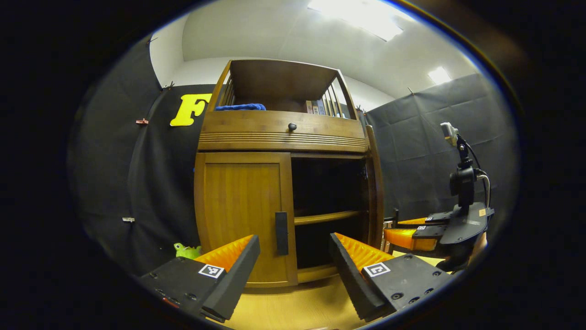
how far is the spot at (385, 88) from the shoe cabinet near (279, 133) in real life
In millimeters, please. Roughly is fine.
2724
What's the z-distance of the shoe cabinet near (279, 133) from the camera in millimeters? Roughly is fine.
427
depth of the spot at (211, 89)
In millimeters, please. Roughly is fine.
840
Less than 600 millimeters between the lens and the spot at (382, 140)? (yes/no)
No.
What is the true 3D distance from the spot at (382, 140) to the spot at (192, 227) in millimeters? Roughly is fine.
1654
